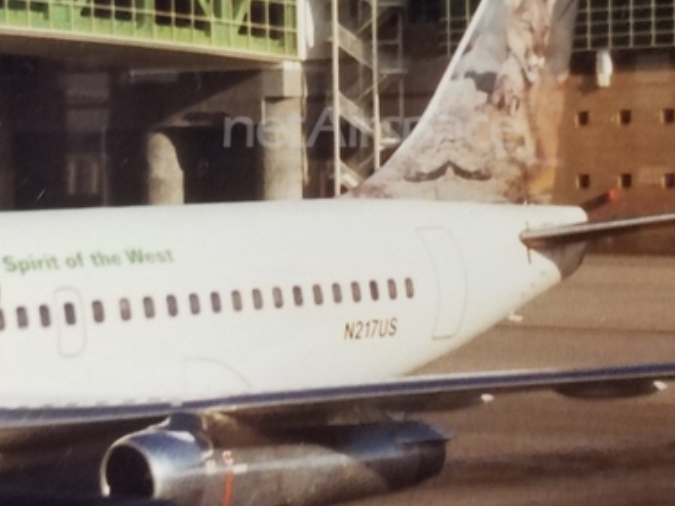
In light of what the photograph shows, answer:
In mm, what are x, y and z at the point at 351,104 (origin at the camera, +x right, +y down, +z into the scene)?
(522, -5439, 65221)

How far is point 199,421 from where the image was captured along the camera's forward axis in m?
19.1

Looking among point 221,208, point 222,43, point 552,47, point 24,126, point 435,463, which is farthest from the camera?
point 222,43

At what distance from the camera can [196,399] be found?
20032 mm

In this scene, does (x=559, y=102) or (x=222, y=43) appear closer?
(x=559, y=102)

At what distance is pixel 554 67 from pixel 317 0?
112ft

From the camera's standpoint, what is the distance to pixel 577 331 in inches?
1783

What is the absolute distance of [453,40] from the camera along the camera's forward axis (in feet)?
243

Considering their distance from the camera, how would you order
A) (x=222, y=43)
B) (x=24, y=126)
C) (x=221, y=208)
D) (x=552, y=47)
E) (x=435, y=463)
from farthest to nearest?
(x=222, y=43) > (x=24, y=126) > (x=552, y=47) > (x=221, y=208) > (x=435, y=463)

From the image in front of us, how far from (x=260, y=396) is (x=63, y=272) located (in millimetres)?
3739

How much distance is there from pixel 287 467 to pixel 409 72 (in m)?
49.7

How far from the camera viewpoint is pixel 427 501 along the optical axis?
22162 millimetres

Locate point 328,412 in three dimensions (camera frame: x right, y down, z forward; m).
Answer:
(-0.10, 1.73, 19.65)

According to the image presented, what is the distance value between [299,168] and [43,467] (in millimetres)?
38065

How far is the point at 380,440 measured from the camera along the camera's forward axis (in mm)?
20356

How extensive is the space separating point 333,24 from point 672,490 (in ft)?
133

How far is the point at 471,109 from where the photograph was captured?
29.7 metres

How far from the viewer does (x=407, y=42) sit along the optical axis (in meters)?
70.5

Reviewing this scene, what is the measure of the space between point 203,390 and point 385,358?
13.3 feet

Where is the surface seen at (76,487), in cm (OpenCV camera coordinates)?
(-339, 303, 2350)

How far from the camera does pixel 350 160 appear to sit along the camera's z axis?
66982 mm

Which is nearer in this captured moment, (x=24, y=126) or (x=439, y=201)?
(x=439, y=201)
